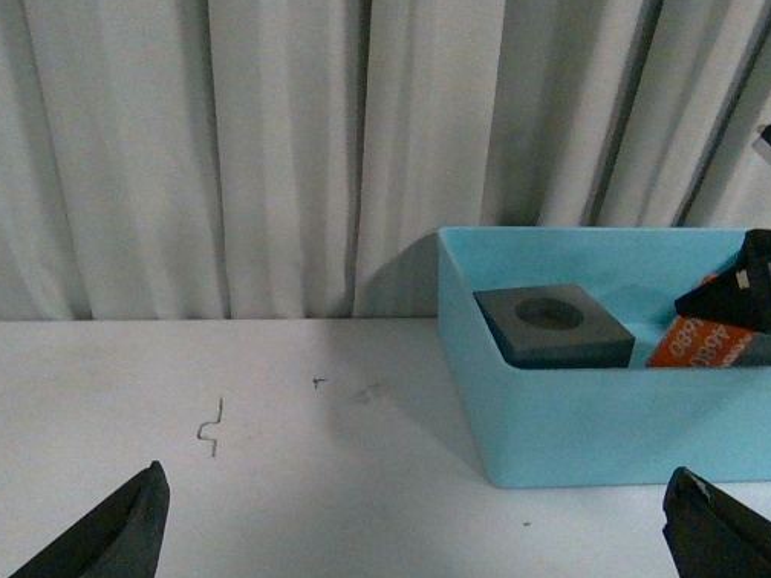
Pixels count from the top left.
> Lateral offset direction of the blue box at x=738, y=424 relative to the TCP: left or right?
That's right.
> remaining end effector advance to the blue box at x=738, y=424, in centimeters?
It's 23.1 cm.
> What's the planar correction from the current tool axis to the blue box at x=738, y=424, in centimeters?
The gripper should go 23.9 cm right and 16.7 cm down.
